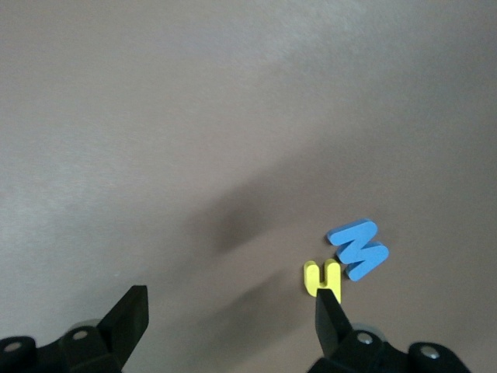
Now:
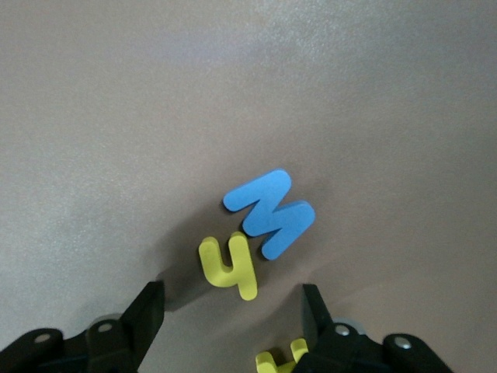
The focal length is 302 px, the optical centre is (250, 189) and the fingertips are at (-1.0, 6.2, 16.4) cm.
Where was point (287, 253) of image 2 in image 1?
[366, 278]
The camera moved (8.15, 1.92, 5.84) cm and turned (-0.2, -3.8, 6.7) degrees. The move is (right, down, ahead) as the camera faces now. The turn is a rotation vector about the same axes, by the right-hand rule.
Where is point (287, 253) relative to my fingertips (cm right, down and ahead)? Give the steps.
Same point in image 1: (366, 278)
Lens distortion: small
Corrected for the turn = (366, 278) rotated by (0.2, 3.8, -6.7) degrees = (399, 264)
Disparity in x = 399 - 287 = 112 px
Pixels from centre = 399 - 250 = 149 px
Depth = (focal length · move right - pixels from centre · move ahead) / disparity = (302 · 8.15 - 149 · 5.84) / 112 = (2461.3 - 870.16) / 112 = 1591.14 / 112 = 14.2 cm
Right of the camera = (x - centre x) · depth / focal length = (287 - 250) · 14.2 / 302 = 1.7 cm
Down from the camera = (y - centre y) · depth / focal length = (253 - 189) · 14.2 / 302 = 3.0 cm
From the fingertips = (right, down, depth) - fingertips = (1.7, 3.0, 14.2) - (-1.0, 6.2, 16.4) = (2.7, -3.2, -2.2) cm
Between the fingers? no
